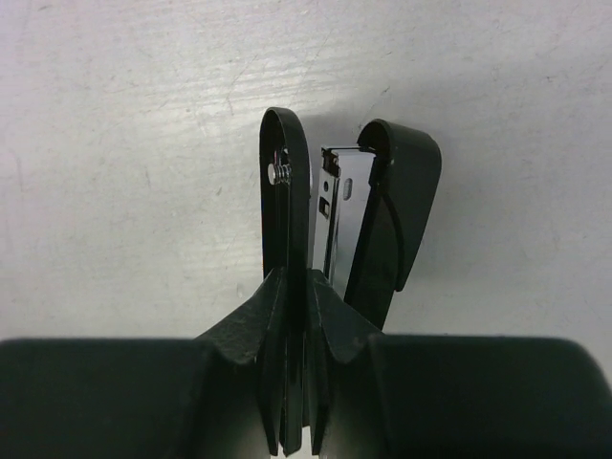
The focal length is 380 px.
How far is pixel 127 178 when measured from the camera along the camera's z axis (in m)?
0.18

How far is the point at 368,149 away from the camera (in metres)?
0.14

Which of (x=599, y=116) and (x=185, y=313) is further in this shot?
(x=185, y=313)

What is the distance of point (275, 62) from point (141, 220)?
10.0 centimetres

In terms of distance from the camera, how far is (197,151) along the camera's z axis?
0.17 m

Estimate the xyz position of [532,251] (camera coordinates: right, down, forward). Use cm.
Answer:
(10.4, 1.1, 17.0)

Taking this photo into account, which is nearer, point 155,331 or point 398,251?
point 398,251

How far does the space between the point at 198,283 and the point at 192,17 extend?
123 millimetres

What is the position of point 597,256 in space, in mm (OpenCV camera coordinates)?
(132, 13, 167)

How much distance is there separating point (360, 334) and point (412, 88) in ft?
0.38

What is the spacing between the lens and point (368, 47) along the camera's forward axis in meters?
0.15

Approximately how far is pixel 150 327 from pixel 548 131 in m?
0.21

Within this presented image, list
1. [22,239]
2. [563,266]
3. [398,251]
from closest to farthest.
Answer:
[398,251]
[563,266]
[22,239]

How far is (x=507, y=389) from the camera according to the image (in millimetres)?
31

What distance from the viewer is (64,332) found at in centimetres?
21.1

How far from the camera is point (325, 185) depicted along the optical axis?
135mm

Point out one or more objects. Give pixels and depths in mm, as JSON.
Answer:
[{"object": "stapler", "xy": [397, 206], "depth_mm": 133}]

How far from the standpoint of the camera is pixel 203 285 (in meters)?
0.19
